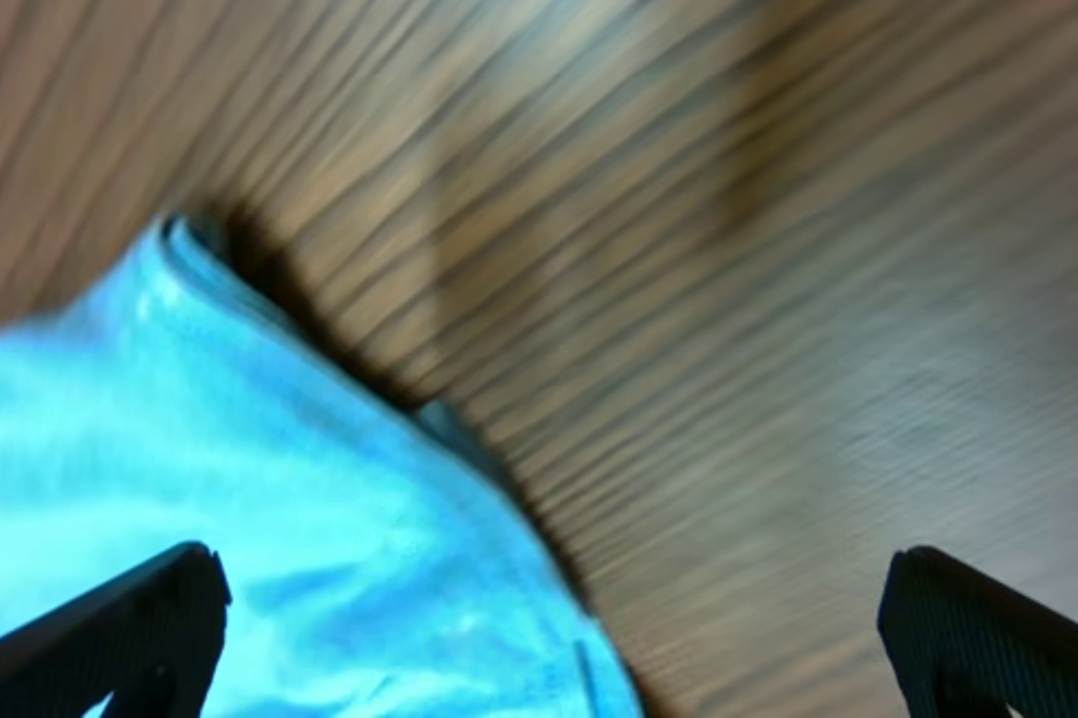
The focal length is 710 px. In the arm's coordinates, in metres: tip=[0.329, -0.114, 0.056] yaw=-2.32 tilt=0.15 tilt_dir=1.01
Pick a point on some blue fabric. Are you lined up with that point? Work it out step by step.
Blue fabric: at (140, 425)
Going straight down, the gripper lands at: (598, 353)
Error right in the image ≈ -0.112 m
Error up in the image ≈ -0.025 m
Image right, in the arm's axes = (cos(yaw), sin(yaw)) = (cos(-2.32), sin(-2.32)) = (-0.681, -0.732)
Image up, in the arm's axes = (-sin(yaw), cos(yaw)) = (0.732, -0.681)
Move = error right × image right + error up × image up = -0.112 × (-0.681, -0.732) + (-0.025) × (0.732, -0.681) = (0.058, 0.099) m
Target = tip + move = (0.329, -0.114) + (0.058, 0.099) = (0.387, -0.015) m
Distance to move = √(0.058² + 0.099²) = 0.115 m
Lined up (within 0.02 m)? 0.115 ≥ 0.02, so no
